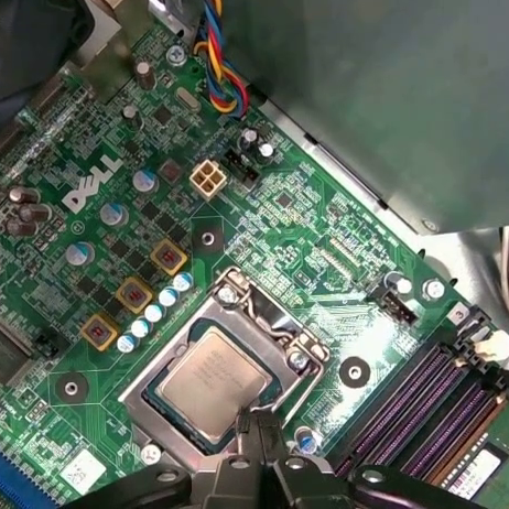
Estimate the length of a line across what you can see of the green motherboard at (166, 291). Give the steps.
Physical span ≈ 16.0 cm
Edges: (12, 462), (297, 147)
Span in the image = √((297 - 12)² + (462 - 147)²) = 425 px
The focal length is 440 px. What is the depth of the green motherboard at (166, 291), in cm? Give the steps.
Depth = focal length × physical span / span in the image = 440 × 16.0 / 425 = 16.6 cm
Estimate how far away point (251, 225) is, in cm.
16.7
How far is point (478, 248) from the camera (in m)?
0.177
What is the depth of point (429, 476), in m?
0.158
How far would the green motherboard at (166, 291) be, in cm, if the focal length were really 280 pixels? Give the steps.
Depth = focal length × physical span / span in the image = 280 × 16.0 / 425 = 10.5 cm
